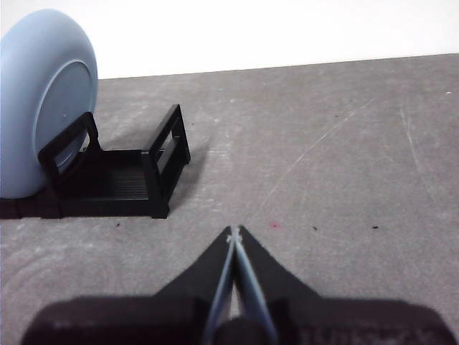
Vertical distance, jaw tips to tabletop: 0.121 meters
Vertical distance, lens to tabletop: 0.215 meters
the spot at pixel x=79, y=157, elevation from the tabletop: 0.030 meters
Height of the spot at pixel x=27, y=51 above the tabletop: 0.169 meters
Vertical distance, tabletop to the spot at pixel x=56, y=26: 0.180 meters
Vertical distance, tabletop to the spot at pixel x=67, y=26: 0.177 meters
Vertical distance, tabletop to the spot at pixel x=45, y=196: 0.027 meters
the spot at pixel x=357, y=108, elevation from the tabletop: 0.000 meters
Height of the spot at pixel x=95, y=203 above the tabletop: 0.016 meters
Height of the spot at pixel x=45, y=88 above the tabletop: 0.135 meters
